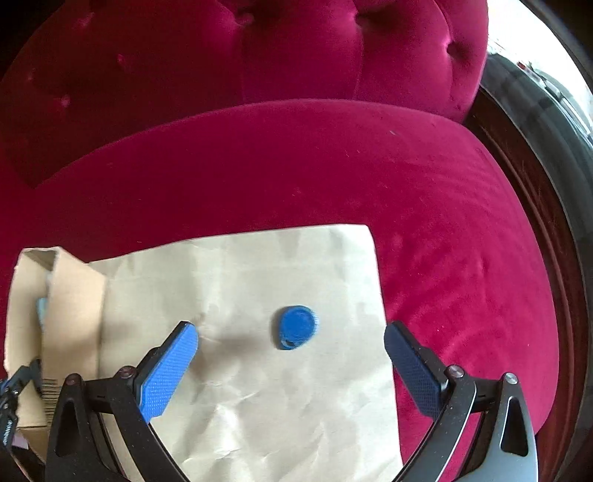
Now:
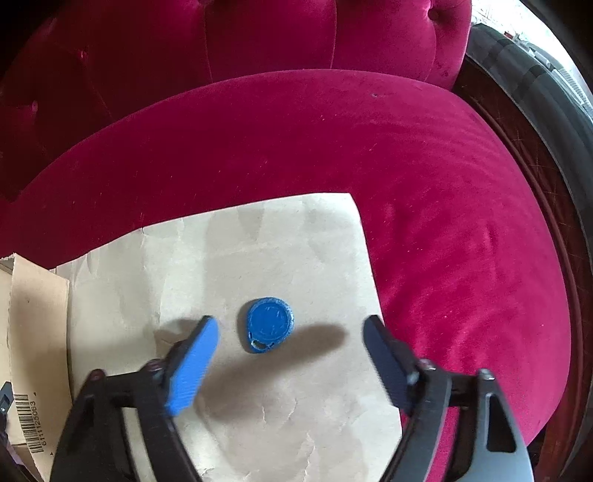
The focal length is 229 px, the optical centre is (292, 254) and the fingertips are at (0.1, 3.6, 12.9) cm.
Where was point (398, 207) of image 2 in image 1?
[406, 238]
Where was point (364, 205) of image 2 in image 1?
[378, 235]
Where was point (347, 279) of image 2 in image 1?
[362, 295]
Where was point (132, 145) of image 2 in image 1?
[170, 157]
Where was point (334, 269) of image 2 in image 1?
[352, 287]
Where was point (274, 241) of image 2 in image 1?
[305, 261]
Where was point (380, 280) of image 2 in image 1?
[386, 298]
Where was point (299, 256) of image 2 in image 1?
[325, 274]
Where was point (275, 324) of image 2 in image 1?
[303, 327]
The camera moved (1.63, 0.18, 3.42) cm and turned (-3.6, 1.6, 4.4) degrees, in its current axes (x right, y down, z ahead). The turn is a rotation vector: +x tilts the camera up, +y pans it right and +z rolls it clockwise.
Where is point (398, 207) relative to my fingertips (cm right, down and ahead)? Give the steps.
Match in image 1: (406, 238)
Lens distortion: small
Corrected for the turn = (406, 238) rotated by (3.6, -1.6, -4.4) degrees = (397, 215)
Disparity in y = 215 - 207 = 8 px, too small to triangulate
Depth ~ 15.7 cm
Right of the camera ~ 8.0 cm
Down from the camera ~ -3.6 cm
Offset = (right, down, depth) - fingertips = (8.0, -3.6, 15.7) - (0.1, 3.6, 12.9) = (7.9, -7.2, 2.8) cm
Would the fingertips close on that exact spot? no
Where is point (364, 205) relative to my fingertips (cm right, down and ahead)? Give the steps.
Match in image 1: (378, 235)
Lens distortion: small
Corrected for the turn = (378, 235) rotated by (3.6, -1.6, -4.4) degrees = (369, 214)
Disparity in y = 214 - 205 = 9 px, too small to triangulate
Depth ~ 15.6 cm
Right of the camera ~ 5.1 cm
Down from the camera ~ -3.5 cm
Offset = (right, down, depth) - fingertips = (5.1, -3.5, 15.6) - (0.1, 3.6, 12.9) = (5.0, -7.1, 2.7) cm
Would the fingertips close on that exact spot? no
